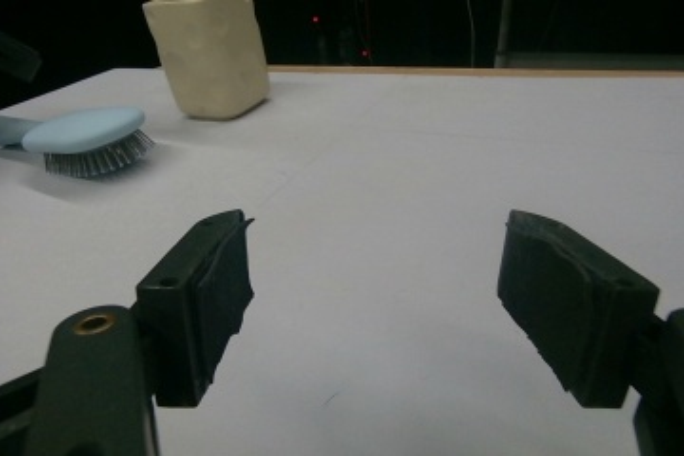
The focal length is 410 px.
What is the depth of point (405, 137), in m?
0.325
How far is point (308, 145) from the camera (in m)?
0.334
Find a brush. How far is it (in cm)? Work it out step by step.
Location: (92, 141)
Opposite edges: (65, 114), (70, 175)
Span in pixels = √((70 − 65)² + (175 − 114)²) = 61 px
Actual span ≈ 4.8 cm
Depth = focal length × actual span / span in pixels = 410 × 4.8 / 61 = 32.3 cm
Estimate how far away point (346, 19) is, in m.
1.907
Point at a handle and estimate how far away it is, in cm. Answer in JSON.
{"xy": [4, 128], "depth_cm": 39.2}
